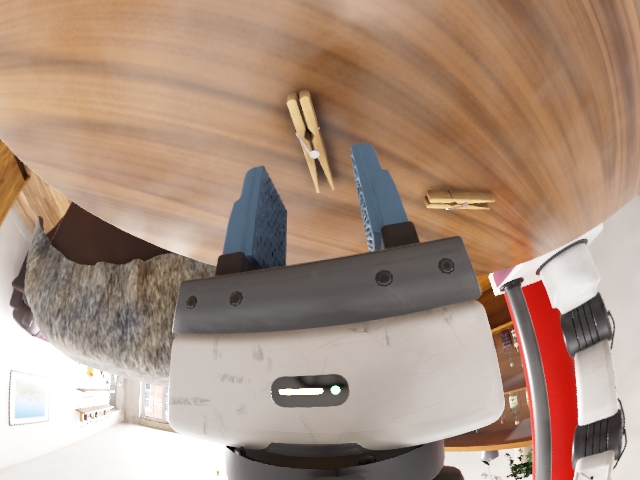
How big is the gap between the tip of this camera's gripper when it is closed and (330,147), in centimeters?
3.7

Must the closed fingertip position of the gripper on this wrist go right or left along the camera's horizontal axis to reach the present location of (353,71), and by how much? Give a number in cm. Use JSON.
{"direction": "right", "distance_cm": 2.0}

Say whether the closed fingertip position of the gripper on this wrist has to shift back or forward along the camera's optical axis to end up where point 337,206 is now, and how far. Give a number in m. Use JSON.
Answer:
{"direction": "forward", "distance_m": 0.070}

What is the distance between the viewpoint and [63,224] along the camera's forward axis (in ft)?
1.727

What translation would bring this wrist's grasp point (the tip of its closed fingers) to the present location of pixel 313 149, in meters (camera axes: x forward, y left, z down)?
(0.012, 0.001, -0.023)

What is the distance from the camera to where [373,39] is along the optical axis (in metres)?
0.092

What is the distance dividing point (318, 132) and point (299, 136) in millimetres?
11

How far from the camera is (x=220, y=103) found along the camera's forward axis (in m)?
0.117

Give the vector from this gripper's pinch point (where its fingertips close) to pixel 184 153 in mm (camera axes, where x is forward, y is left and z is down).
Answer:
(14, 89, -27)

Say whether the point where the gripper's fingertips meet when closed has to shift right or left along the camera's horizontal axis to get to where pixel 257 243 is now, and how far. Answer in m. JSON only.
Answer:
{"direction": "left", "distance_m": 0.021}

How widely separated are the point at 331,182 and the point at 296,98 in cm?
6.3

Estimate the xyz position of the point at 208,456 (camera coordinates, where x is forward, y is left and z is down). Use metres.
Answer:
(2.907, 2.034, 3.949)

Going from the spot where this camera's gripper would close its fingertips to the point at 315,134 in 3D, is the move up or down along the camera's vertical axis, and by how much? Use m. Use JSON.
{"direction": "up", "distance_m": 0.029}

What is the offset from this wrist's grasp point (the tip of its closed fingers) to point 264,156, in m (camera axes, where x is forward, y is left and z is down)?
(0.025, 0.034, -0.024)

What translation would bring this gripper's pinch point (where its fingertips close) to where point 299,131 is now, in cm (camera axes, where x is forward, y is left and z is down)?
(0.1, 0.9, -3.0)

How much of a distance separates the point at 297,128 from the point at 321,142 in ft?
0.056

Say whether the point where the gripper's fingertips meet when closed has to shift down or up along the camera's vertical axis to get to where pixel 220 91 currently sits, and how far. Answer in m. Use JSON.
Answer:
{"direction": "up", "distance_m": 0.051}

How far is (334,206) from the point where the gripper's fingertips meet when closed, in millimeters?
72

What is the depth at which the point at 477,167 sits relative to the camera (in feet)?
0.537

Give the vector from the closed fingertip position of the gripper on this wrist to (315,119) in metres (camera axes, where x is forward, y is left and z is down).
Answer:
(-0.005, 0.000, -0.035)
